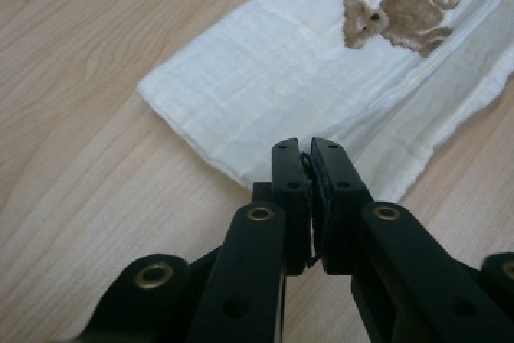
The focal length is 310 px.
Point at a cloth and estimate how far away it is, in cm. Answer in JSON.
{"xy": [265, 82], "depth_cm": 17.1}
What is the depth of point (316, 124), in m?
0.162
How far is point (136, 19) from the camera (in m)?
0.194
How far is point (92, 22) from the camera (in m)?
0.193
